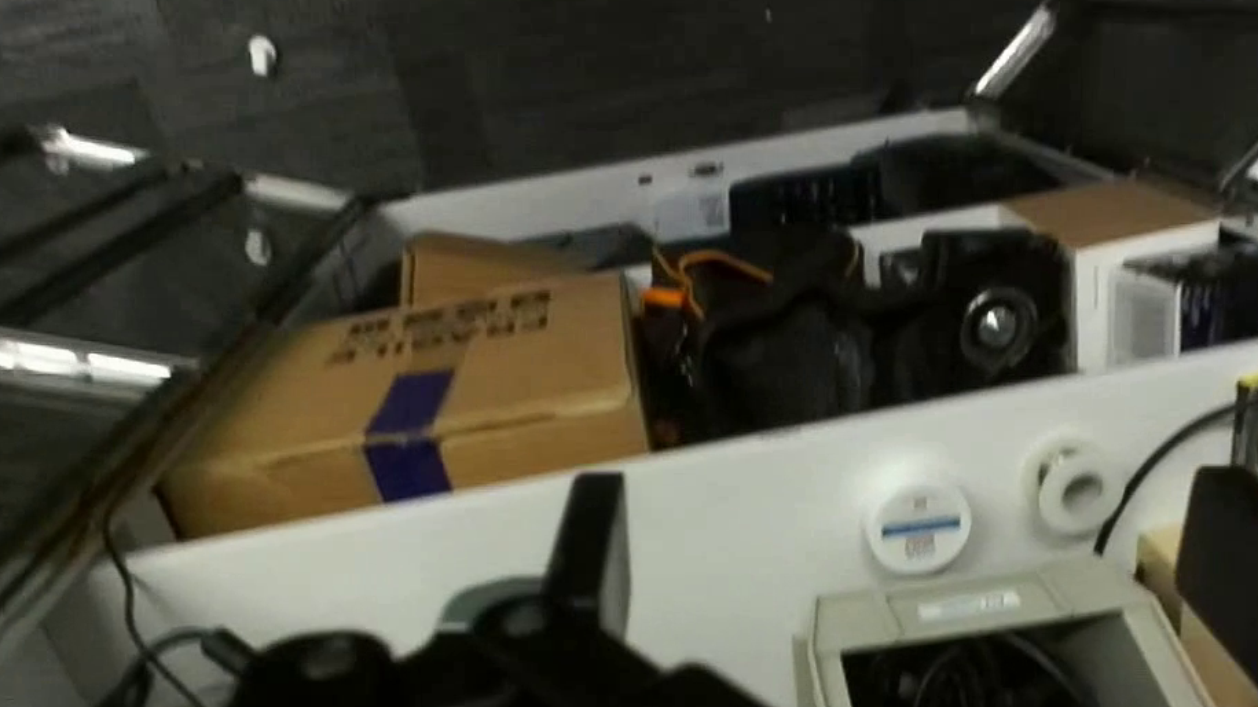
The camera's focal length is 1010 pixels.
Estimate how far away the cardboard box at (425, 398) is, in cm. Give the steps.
True size ≈ 32.4 cm
Edge pixels: (197, 441), (632, 360)
Size in pixels = √((632 − 197)² + (441 − 360)²) = 442 px
Depth = focal length × true size ÷ size in pixels = 1010 × 32.4 ÷ 442 = 74.0 cm
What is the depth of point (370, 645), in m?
0.110
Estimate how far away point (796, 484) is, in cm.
62.7
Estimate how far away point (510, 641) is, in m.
0.112
